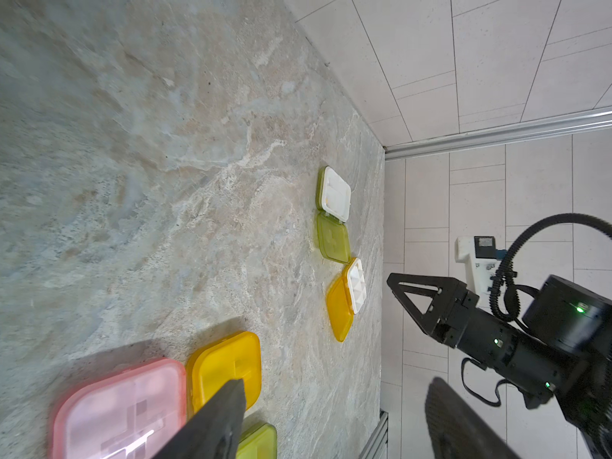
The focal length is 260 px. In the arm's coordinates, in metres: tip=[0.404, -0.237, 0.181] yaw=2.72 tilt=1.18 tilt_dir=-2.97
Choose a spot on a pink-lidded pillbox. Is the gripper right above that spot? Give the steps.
Pink-lidded pillbox: at (117, 418)
Spot straight below the gripper: (113, 334)
Error right in the picture ~ 0.005 m
Error up in the picture ~ -0.053 m
Picture right, in the arm's axes = (cos(yaw), sin(yaw)) = (cos(2.72), sin(2.72)) = (-0.912, 0.409)
Picture up, in the arm's axes = (-sin(yaw), cos(yaw)) = (-0.409, -0.912)
Move = error right * picture right + error up * picture up = 0.005 * (-0.912, 0.409) + (-0.053) * (-0.409, -0.912) = (0.017, 0.050) m
Goal = tip + move = (0.404, -0.237) + (0.017, 0.050) = (0.421, -0.187) m
Length of the move = sqrt(0.017**2 + 0.050**2) = 0.053 m
Lined up (within 0.02 m)? 0.053 >= 0.02, so no
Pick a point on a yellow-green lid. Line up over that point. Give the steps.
Yellow-green lid: at (334, 244)
Spot straight below the gripper: (113, 334)
Error right in the picture ~ 0.293 m
Error up in the picture ~ 0.069 m
Picture right, in the arm's axes = (cos(yaw), sin(yaw)) = (cos(2.72), sin(2.72)) = (-0.912, 0.409)
Picture up, in the arm's axes = (-sin(yaw), cos(yaw)) = (-0.409, -0.912)
Move = error right * picture right + error up * picture up = 0.293 * (-0.912, 0.409) + 0.069 * (-0.409, -0.912) = (-0.295, 0.057) m
Goal = tip + move = (0.404, -0.237) + (-0.295, 0.057) = (0.109, -0.180) m
Length of the move = sqrt((-0.295)**2 + 0.057**2) = 0.300 m
Lined up to begin with (within 0.02 m)? 0.300 >= 0.02, so no
